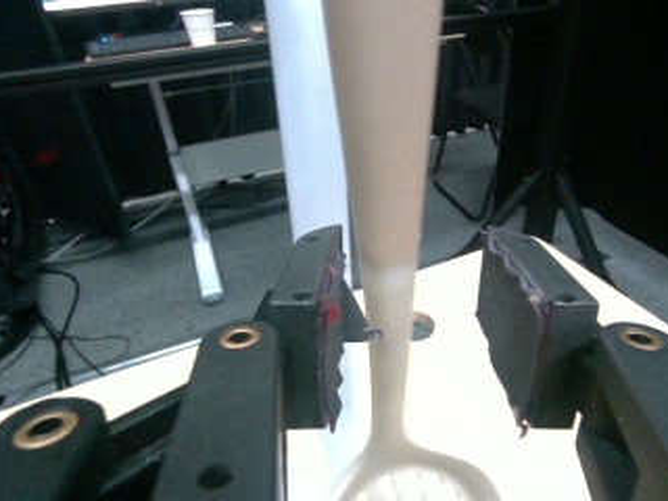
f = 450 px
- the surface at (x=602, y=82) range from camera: 1.494 m
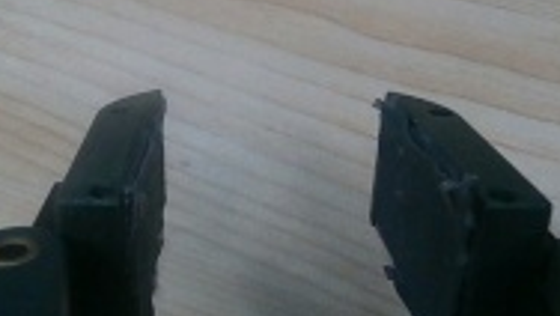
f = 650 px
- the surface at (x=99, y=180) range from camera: 0.076 m
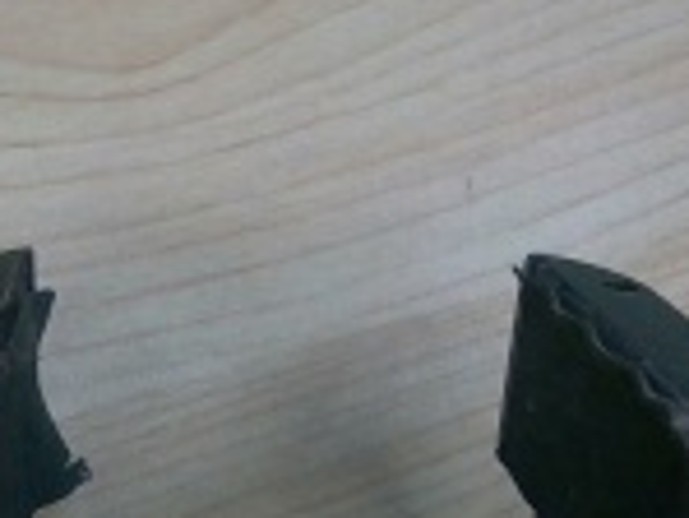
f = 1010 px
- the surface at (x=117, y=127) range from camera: 0.137 m
